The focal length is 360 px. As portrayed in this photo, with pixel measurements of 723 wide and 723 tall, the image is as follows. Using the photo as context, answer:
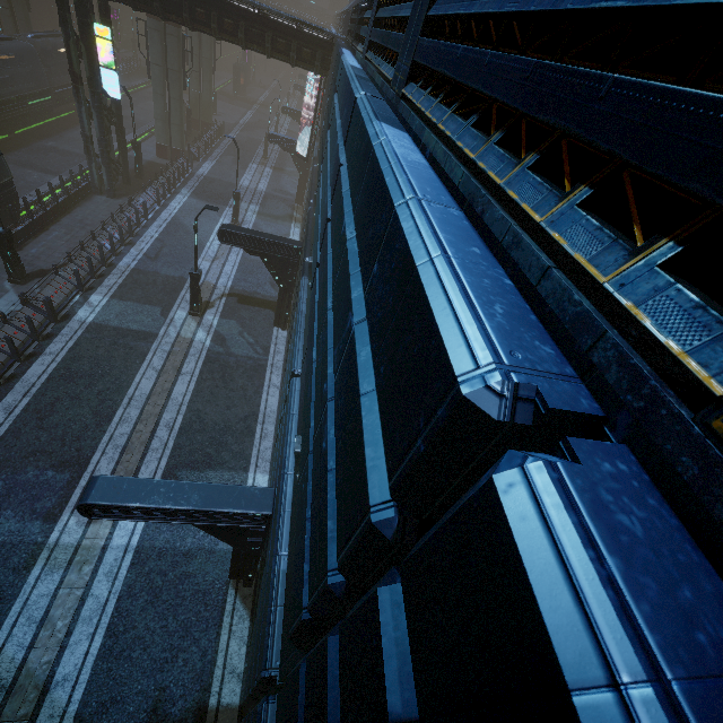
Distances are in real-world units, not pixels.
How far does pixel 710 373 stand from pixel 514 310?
672mm

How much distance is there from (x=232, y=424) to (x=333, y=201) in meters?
10.9

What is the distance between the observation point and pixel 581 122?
1445 mm

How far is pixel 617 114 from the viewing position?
1280 mm

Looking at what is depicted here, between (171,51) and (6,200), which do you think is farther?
(171,51)

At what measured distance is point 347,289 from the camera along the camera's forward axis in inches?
134

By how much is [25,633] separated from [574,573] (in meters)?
13.2

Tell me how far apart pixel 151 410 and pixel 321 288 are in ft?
37.5

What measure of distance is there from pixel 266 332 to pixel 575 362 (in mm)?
18635

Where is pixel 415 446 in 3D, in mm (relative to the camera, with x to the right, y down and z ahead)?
(208, 330, 1400)

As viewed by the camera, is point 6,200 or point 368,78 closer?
point 368,78

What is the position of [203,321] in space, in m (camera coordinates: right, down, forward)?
(-7.94, -2.02, 18.22)

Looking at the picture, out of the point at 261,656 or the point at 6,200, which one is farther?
the point at 6,200

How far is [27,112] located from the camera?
27.9 metres

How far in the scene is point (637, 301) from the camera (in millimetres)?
1093

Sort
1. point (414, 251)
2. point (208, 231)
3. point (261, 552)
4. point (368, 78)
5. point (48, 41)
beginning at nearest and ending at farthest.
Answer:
point (414, 251), point (368, 78), point (261, 552), point (208, 231), point (48, 41)

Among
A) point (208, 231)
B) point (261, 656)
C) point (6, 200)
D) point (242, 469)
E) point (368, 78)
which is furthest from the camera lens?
point (208, 231)

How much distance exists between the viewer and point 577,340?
49.8 inches

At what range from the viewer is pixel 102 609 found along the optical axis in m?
9.41

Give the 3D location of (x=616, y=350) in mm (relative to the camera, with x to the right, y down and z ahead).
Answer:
(787, -33, 1116)

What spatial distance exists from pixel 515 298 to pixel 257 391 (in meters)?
15.4

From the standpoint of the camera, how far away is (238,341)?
703 inches

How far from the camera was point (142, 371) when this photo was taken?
15031mm
